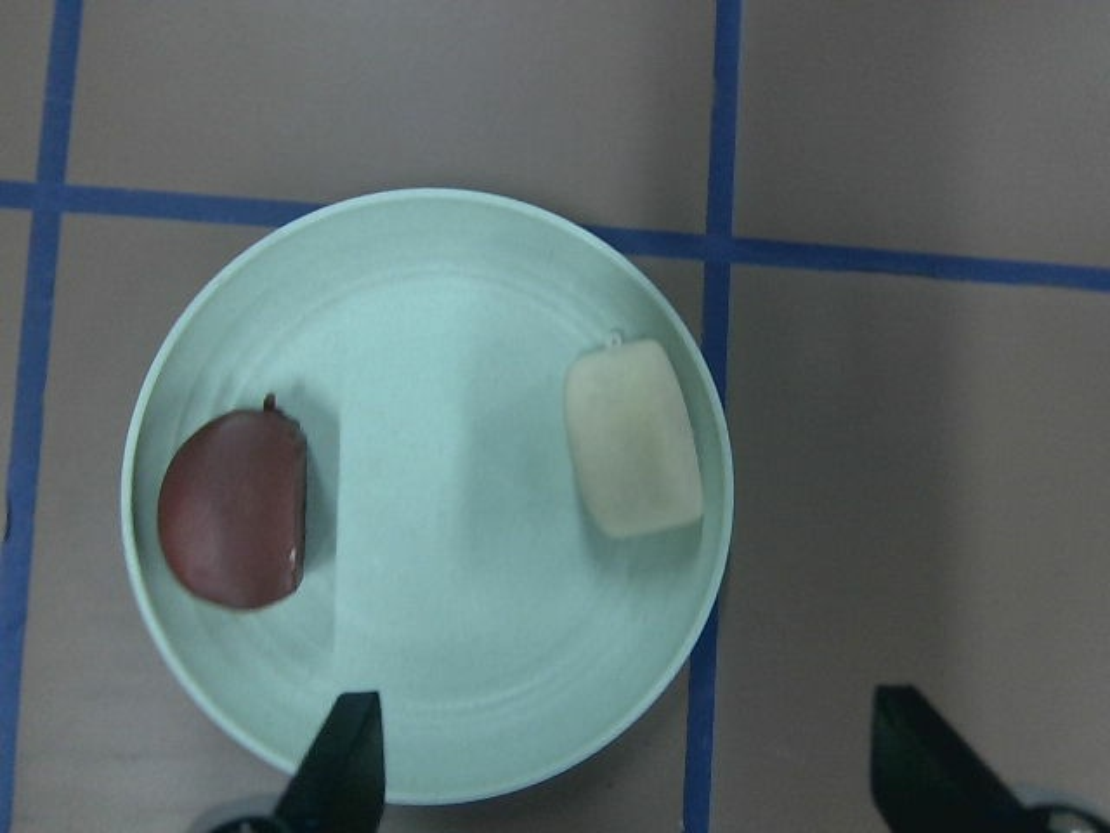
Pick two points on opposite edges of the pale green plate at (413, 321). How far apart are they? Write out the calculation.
Real size ~ 19.1 cm
Opposite edges: (135, 408), (720, 578)
Size in pixels = sqrt((720 - 135)**2 + (578 - 408)**2) = 609 px
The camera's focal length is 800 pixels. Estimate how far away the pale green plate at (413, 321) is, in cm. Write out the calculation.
Depth = focal length * real size / size in pixels = 800 * 19.1 / 609 = 25.1 cm
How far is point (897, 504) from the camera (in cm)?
29.4
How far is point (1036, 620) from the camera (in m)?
0.298
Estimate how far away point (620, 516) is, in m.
0.269
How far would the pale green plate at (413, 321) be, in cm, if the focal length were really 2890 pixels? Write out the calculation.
Depth = focal length * real size / size in pixels = 2890 * 19.1 / 609 = 90.6 cm
